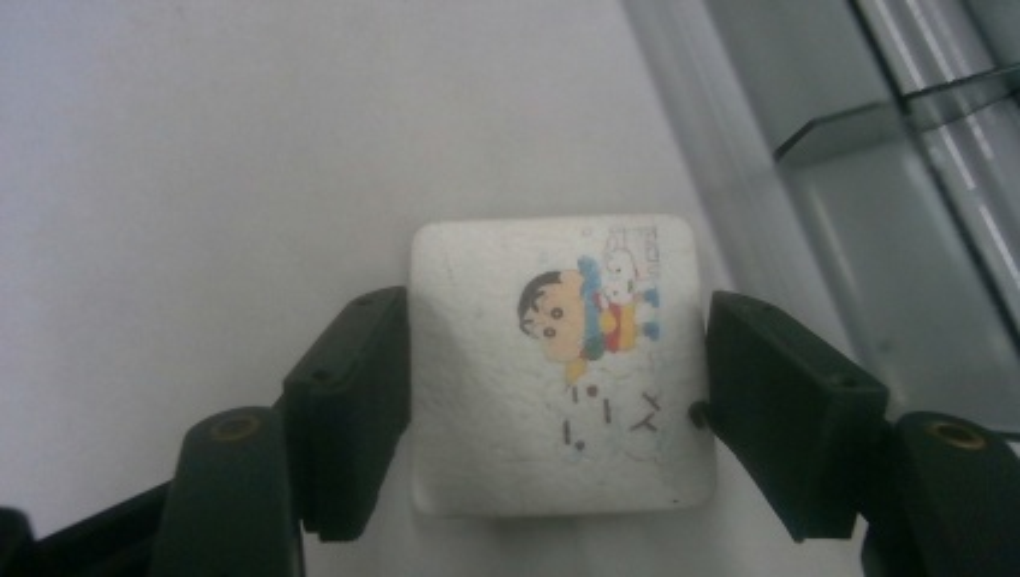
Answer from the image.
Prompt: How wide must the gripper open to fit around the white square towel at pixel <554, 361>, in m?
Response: 0.049 meters

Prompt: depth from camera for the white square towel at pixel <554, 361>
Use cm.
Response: 8.6 centimeters

